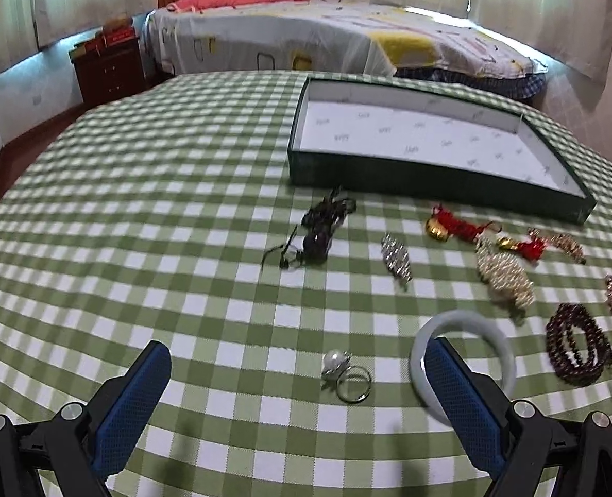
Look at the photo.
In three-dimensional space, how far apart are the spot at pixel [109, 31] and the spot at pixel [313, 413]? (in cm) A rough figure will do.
232 cm
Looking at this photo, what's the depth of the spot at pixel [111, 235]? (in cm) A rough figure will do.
22 cm
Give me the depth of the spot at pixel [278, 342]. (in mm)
170 mm
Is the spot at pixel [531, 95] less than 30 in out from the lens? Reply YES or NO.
NO
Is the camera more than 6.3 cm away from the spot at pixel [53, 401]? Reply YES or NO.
YES
